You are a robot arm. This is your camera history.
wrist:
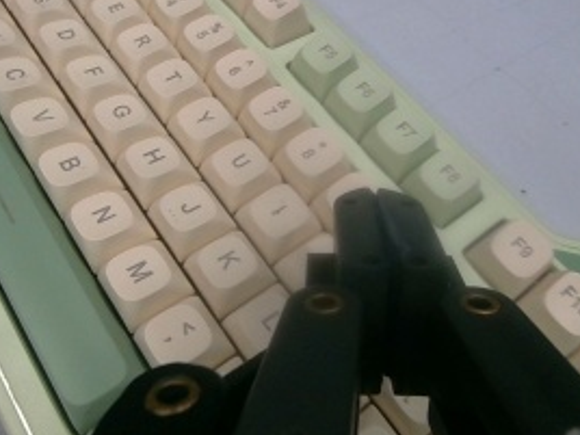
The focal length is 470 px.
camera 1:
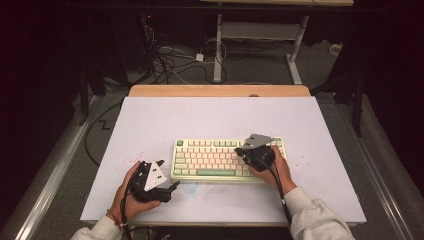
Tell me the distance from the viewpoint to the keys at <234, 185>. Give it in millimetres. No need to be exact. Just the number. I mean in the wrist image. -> 131
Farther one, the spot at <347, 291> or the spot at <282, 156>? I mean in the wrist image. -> spot at <282, 156>
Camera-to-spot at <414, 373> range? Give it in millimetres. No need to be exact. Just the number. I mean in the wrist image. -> 79
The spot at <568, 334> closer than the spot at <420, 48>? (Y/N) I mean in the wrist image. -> Y.
